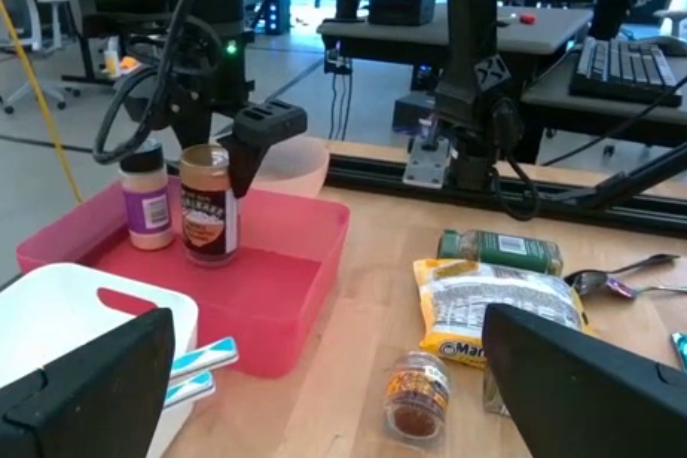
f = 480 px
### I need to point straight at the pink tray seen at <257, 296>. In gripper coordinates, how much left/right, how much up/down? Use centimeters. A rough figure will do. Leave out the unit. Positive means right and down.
-3, 15

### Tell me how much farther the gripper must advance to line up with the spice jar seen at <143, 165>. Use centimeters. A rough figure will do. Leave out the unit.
37

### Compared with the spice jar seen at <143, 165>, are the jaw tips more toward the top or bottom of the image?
bottom

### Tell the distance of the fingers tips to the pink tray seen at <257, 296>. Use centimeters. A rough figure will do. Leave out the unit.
35

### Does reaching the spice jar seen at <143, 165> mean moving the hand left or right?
left

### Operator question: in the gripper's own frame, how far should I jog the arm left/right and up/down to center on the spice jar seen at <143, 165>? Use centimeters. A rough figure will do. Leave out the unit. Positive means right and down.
-15, 4

